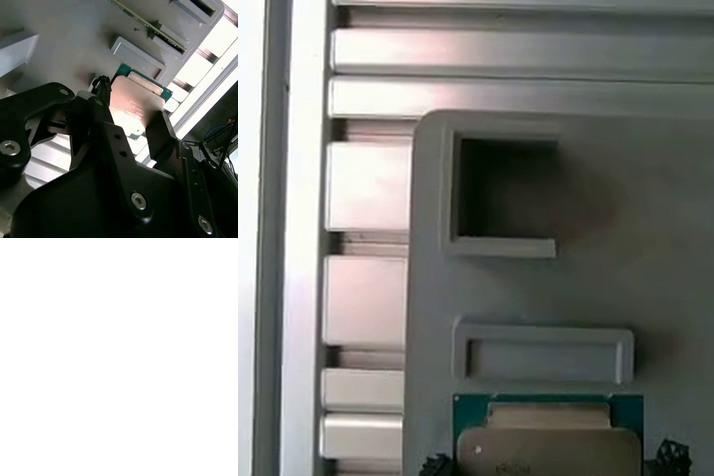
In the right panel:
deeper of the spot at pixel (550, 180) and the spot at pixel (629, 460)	the spot at pixel (550, 180)
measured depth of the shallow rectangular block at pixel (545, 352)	21.4 centimetres
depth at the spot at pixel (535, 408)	16.5 centimetres
